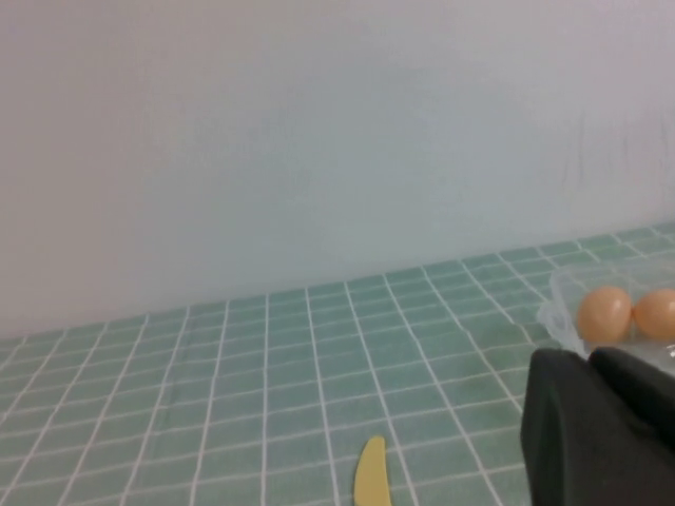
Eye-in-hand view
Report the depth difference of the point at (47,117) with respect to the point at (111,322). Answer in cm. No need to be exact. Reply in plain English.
Something like -11 centimeters.
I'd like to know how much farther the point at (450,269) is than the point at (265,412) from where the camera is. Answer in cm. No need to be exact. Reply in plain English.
The point at (450,269) is farther by 23 centimeters.
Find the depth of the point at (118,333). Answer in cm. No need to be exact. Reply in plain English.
Somewhere near 73 centimeters.
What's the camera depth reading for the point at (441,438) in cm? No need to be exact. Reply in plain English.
45 centimeters or so.
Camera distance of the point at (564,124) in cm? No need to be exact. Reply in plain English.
Around 72 centimeters.
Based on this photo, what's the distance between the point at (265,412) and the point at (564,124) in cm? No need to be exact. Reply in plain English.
Close to 46 centimeters.
